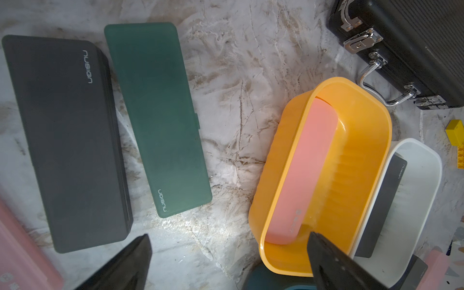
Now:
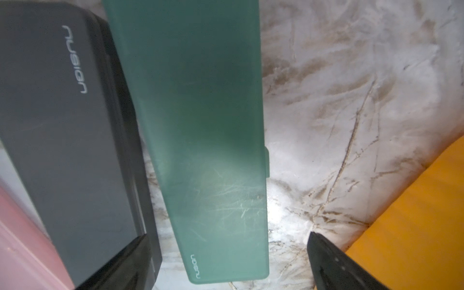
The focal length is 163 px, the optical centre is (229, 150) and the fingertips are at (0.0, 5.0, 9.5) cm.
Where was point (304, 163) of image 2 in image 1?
[221, 126]
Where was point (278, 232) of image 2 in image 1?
[216, 177]
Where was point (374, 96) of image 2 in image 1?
[244, 89]
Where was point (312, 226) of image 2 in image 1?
[235, 168]
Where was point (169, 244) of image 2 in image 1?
[139, 203]
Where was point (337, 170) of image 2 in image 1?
[239, 129]
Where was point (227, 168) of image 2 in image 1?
[175, 125]
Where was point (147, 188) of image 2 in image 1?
[122, 155]
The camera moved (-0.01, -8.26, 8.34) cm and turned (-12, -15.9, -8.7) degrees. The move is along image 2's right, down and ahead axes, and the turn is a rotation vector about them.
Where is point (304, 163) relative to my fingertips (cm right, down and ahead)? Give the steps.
Match in image 1: (221, 126)
Lens distortion: small
With the camera's turn undone = (221, 126) rotated by (12, 15.9, 8.7) degrees = (275, 91)
Disparity in y = 91 - 163 = -72 px
Pixels from centre = 91 - 150 = -59 px
Depth = (focal length * move down - pixels from centre * move ahead) / disparity = (163 * (-8.26) - (-59) * 8.34) / (-72) = (-1346.38 - (-492.06)) / (-72) = -854.32 / (-72) = 11.9 cm
Right of the camera: about 5.5 cm
Down from the camera: about 0.8 cm
Offset = (right, down, depth) - fingertips = (5.5, 0.8, 11.9) - (0.0, 5.0, 9.5) = (5.5, -4.2, 2.4) cm
Would the fingertips close on that exact spot? no
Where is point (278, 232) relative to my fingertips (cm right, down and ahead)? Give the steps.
Match in image 1: (216, 177)
Lens distortion: small
With the camera's turn undone = (216, 177) rotated by (12, 15.9, 8.7) degrees = (260, 144)
Disparity in y = 144 - 232 = -88 px
Pixels from centre = 144 - 150 = -6 px
Depth = (focal length * move down - pixels from centre * move ahead) / disparity = (163 * (-8.26) - (-6) * 8.34) / (-88) = (-1346.38 - (-50.04)) / (-88) = -1296.34 / (-88) = 14.7 cm
Right of the camera: about 4.5 cm
Down from the camera: about 6.9 cm
Offset = (right, down, depth) - fingertips = (4.5, 6.9, 14.7) - (0.0, 5.0, 9.5) = (4.5, 1.9, 5.2) cm
Would the fingertips close on that exact spot? no
